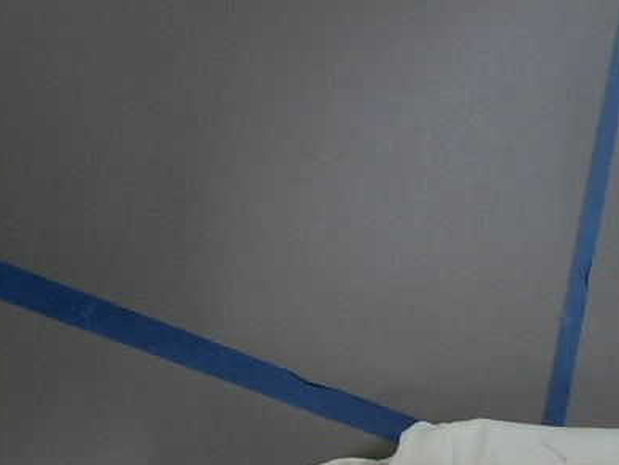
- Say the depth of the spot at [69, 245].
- 8.6 in.
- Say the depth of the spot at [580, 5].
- 12.4 in.
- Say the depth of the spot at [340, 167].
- 10.1 in.
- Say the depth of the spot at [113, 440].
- 8.3 in.
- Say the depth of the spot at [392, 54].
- 10.8 in.
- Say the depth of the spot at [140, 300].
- 8.8 in.
